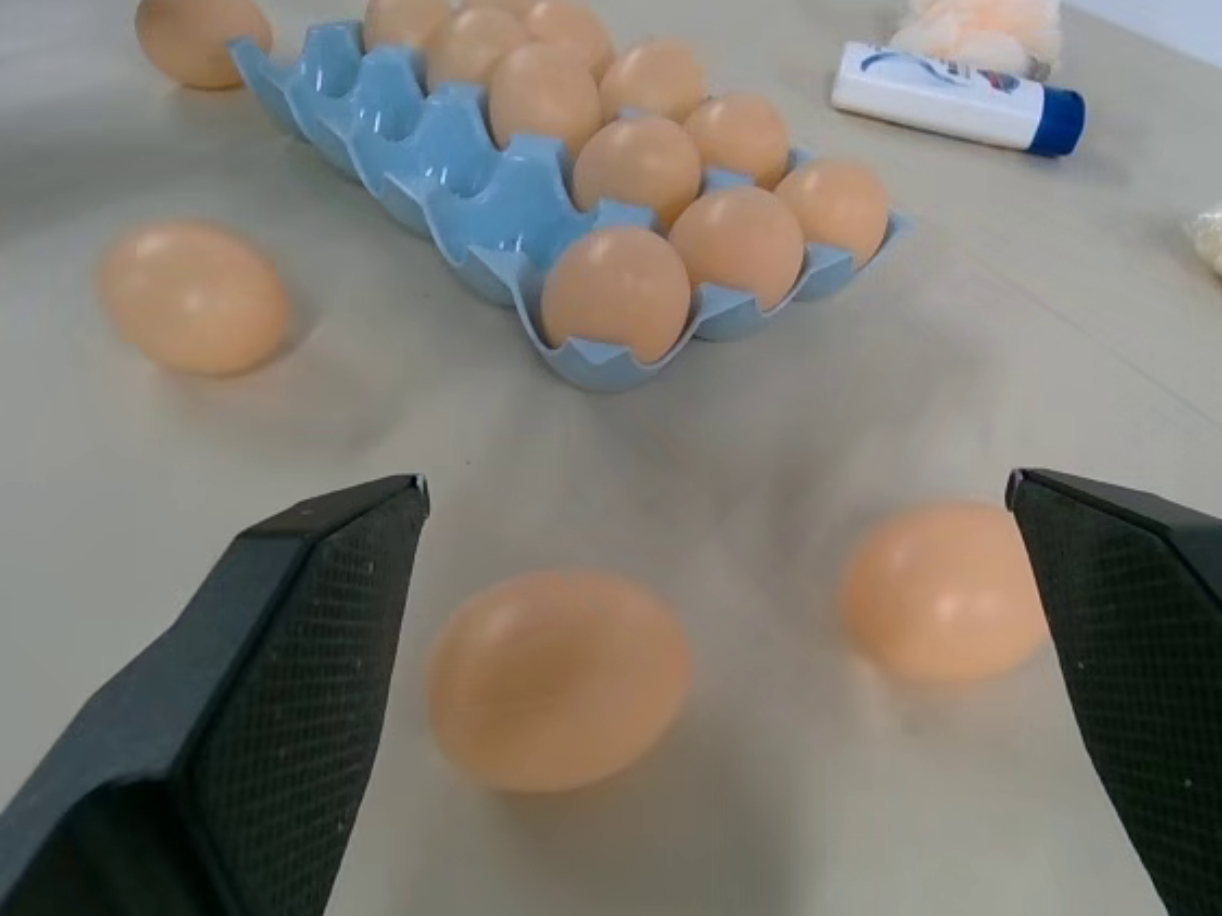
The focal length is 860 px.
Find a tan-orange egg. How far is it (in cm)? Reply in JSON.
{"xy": [558, 673], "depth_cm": 15.4}
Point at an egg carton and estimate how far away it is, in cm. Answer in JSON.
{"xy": [498, 209], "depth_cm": 27.7}
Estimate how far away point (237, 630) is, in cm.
6.4
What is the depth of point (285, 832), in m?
0.065
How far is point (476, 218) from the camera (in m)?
0.276
